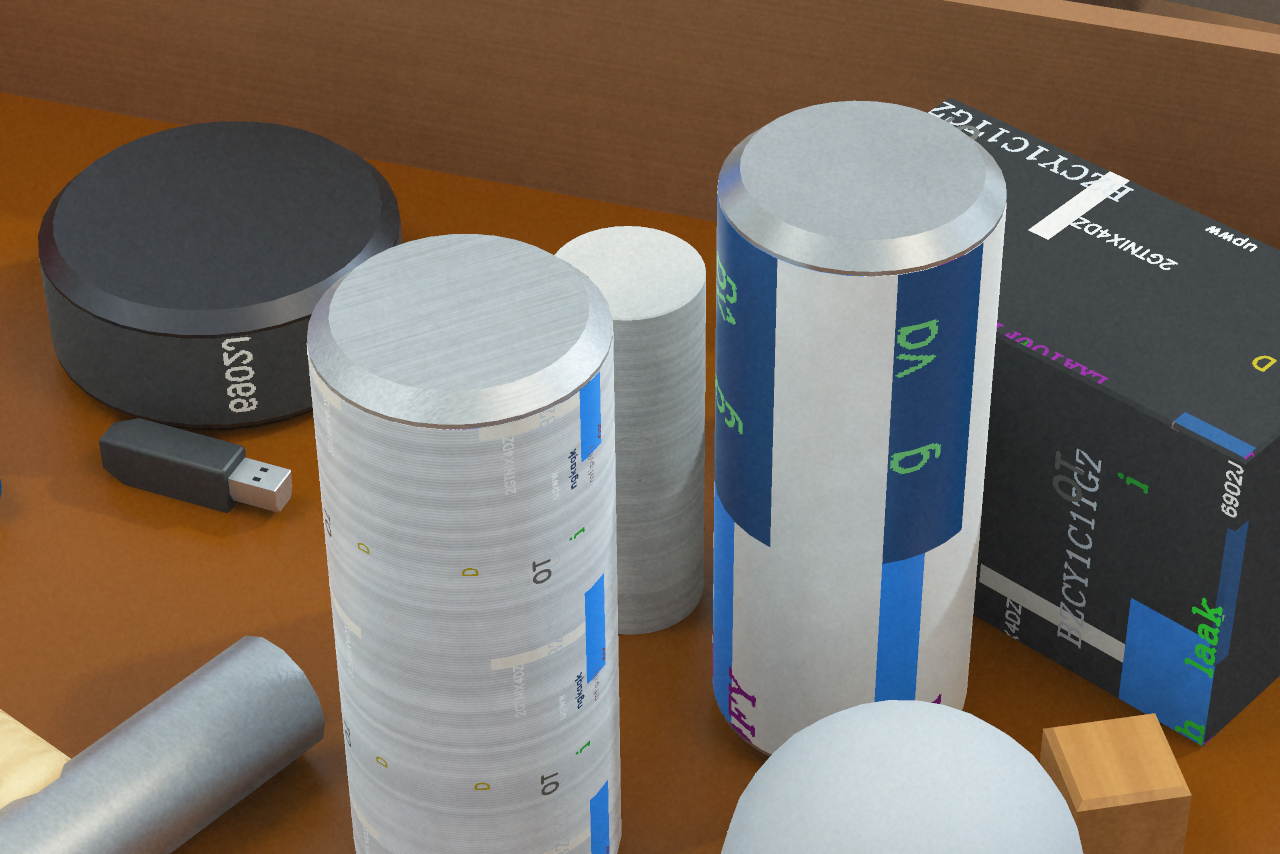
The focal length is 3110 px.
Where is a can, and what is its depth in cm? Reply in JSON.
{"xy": [850, 412], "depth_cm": 57.1}
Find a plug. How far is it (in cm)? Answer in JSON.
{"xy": [191, 467], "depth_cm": 69.5}
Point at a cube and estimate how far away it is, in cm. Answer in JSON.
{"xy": [1120, 785], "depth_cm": 60.0}
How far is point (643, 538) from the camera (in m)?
0.651
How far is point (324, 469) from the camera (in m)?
0.545
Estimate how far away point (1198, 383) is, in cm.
61.0
